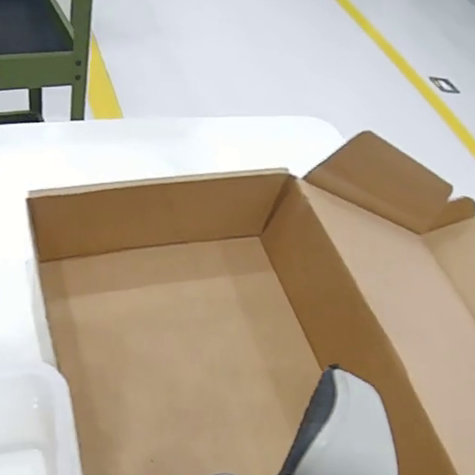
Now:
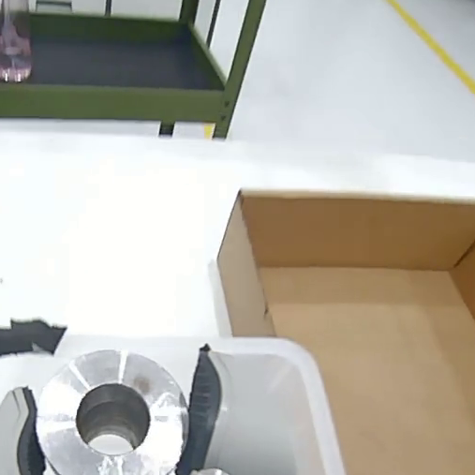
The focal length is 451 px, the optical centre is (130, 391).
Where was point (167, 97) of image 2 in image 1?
[15, 63]
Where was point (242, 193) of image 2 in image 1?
[30, 195]
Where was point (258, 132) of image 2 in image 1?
[136, 77]
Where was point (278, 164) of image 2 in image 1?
[98, 143]
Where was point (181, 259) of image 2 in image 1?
out of view
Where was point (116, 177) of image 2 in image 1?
out of view
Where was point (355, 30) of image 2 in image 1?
out of view
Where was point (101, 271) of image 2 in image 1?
out of view
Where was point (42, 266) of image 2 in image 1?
out of view
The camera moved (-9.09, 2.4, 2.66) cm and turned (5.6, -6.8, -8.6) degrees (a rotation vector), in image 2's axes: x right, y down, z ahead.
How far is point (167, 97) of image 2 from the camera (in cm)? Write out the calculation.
Match in image 1: (15, 63)
Lens distortion: too large to triangulate
Estimated depth ≈ 78.4 cm
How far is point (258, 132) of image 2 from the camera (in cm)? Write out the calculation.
Match in image 1: (136, 77)
Lens distortion: too large to triangulate
Estimated depth ≈ 158.9 cm
